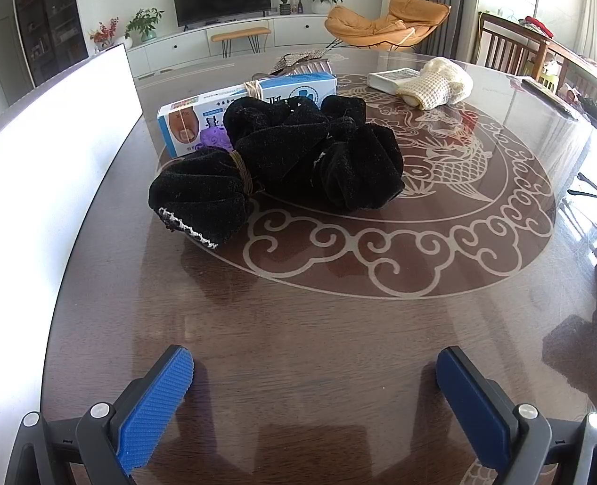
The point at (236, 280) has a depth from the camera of 14.2 cm.
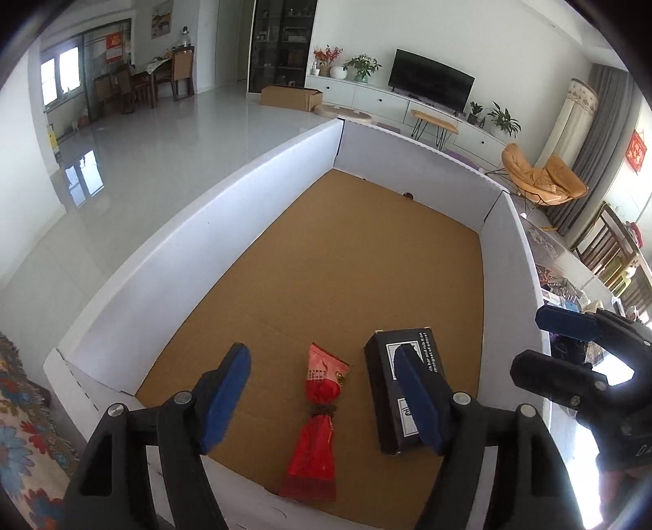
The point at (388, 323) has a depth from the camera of 24.7 cm.
